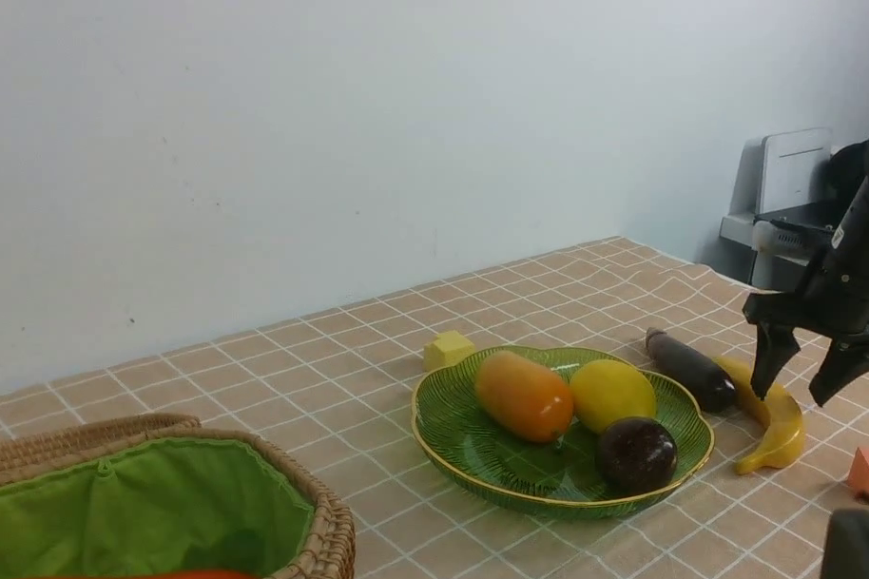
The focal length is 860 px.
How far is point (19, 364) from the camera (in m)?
0.732
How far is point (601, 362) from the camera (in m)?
0.732
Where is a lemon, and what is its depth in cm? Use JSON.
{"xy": [608, 386], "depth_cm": 70.5}
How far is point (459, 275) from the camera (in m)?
1.059
